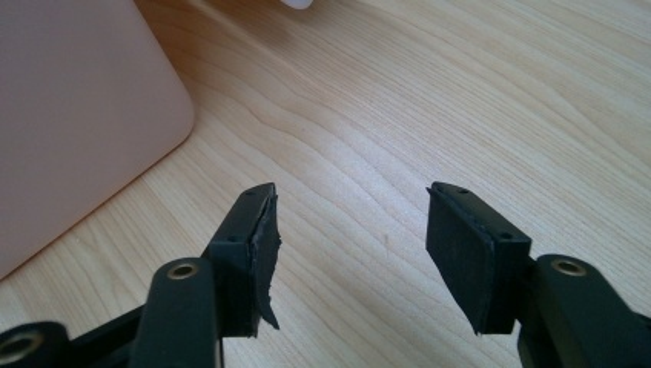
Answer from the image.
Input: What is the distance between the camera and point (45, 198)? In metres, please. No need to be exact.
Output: 0.15 meters
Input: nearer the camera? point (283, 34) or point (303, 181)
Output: point (303, 181)
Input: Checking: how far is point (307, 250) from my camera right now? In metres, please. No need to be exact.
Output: 0.16 meters
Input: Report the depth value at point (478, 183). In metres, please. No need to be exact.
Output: 0.17 meters
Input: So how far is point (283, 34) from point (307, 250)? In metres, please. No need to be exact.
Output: 0.15 meters
